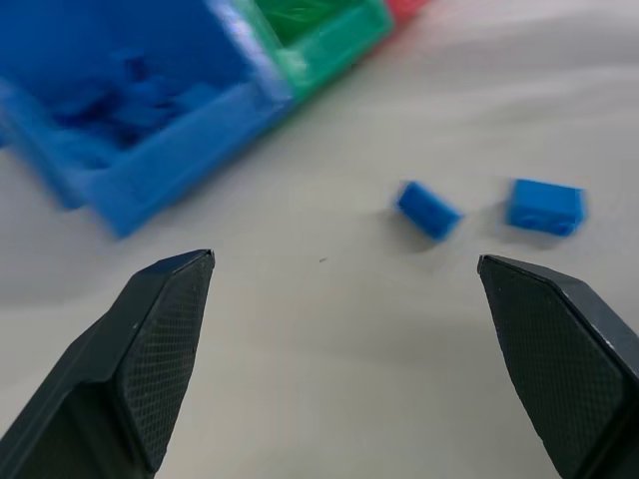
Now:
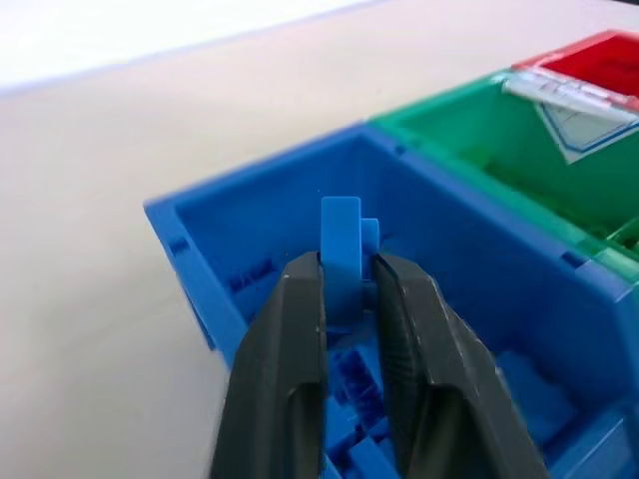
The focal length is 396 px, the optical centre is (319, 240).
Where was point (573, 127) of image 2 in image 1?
out of view
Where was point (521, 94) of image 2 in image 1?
out of view
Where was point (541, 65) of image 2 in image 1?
out of view
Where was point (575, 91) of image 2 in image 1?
out of view
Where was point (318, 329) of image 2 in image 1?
on the gripper
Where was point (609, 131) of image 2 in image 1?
out of view
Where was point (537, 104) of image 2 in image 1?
out of view
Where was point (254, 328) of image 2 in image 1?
on the gripper
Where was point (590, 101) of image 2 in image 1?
out of view
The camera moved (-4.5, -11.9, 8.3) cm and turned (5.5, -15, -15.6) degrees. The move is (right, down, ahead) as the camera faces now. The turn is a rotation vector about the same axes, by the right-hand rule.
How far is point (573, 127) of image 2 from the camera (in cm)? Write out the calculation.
In image 1: out of view, so can't triangulate
Estimated depth ~ 24.0 cm
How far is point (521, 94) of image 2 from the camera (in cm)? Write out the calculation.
In image 1: out of view, so can't triangulate
Estimated depth ~ 24.2 cm
